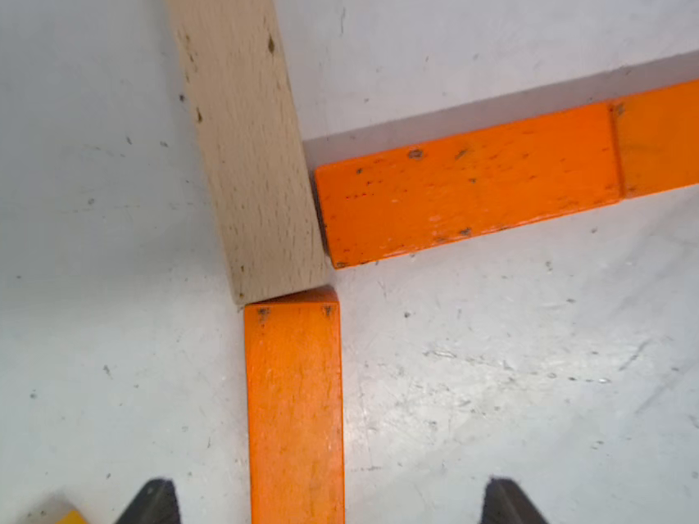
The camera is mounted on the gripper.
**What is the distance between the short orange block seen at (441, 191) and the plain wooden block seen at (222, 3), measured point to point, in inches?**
Just about 3.0 inches.

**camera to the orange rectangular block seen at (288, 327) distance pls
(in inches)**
Approximately 6.3 inches.

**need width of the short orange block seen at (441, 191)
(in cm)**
Close to 2.7 centimeters.

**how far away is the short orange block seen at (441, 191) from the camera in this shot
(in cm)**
The camera is 15.8 centimeters from the short orange block seen at (441, 191).

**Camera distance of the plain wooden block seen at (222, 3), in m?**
Roughly 0.146 meters.

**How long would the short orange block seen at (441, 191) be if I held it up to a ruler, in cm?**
close to 8.5 centimeters

